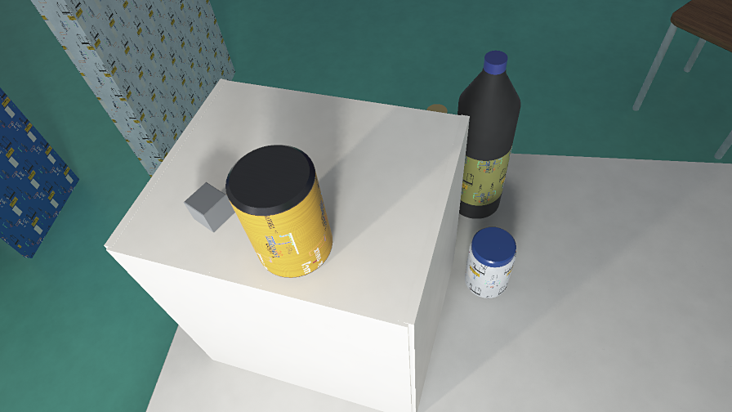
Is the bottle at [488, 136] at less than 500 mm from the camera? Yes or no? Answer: No
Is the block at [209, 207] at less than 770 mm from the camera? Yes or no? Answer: Yes
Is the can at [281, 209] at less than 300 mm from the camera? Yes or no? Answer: No
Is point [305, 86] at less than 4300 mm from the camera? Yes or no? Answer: Yes
